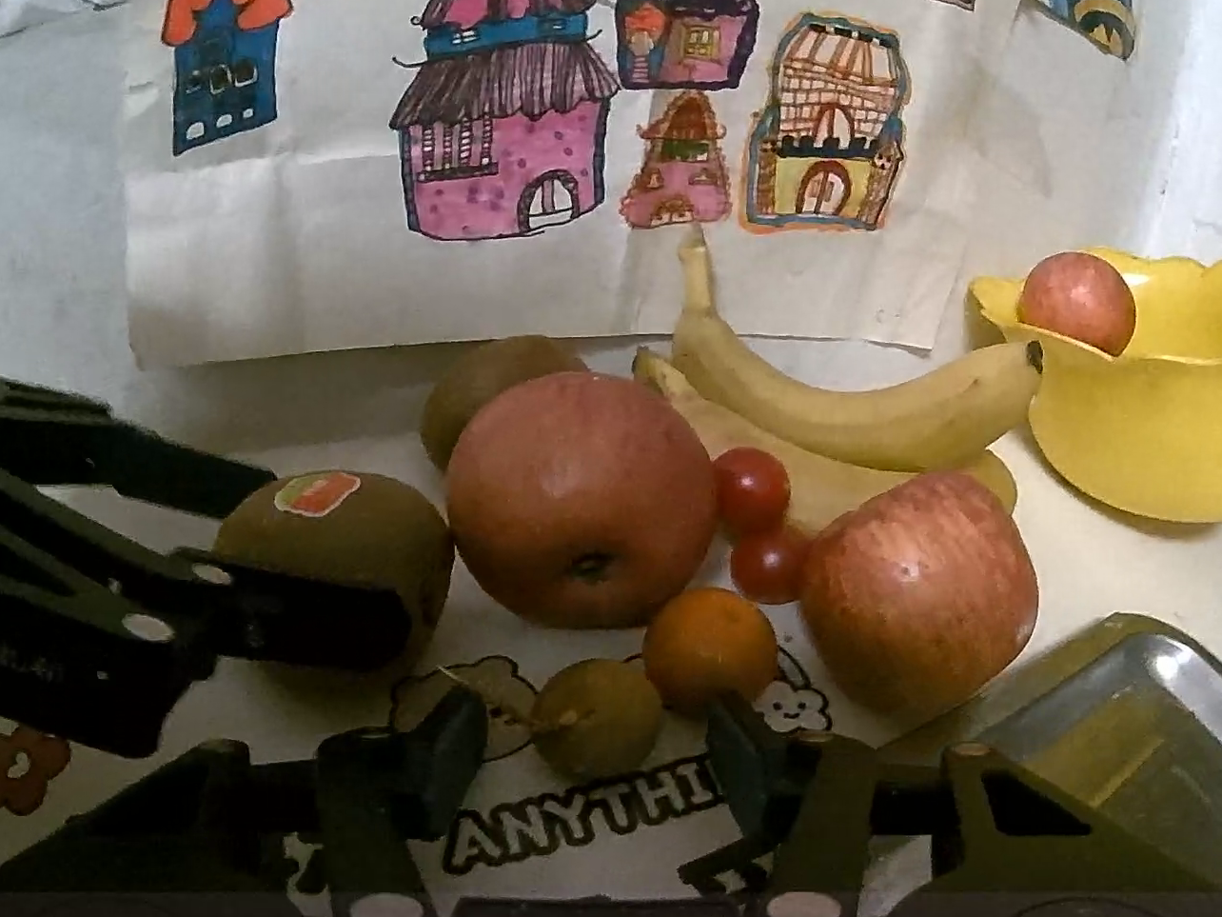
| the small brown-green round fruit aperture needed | 3.0 centimetres. |
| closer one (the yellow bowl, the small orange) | The small orange. |
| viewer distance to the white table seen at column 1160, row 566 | 25.4 centimetres. |
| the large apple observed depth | 16.1 centimetres. |
